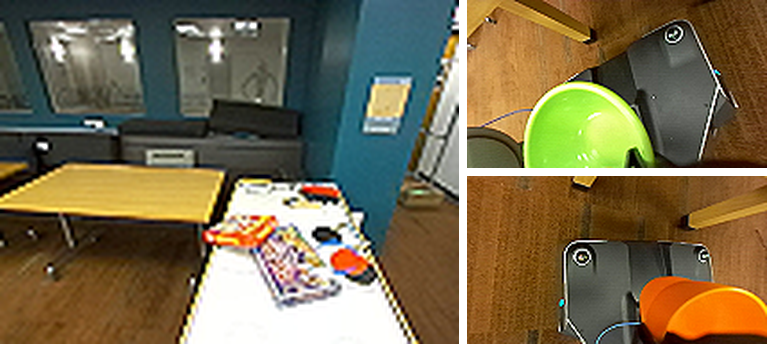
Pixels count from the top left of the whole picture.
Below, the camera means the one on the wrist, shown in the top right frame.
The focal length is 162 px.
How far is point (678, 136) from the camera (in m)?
0.429
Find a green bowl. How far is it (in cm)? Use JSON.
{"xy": [585, 127], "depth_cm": 16.3}
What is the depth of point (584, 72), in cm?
71.1
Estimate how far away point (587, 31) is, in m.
0.944
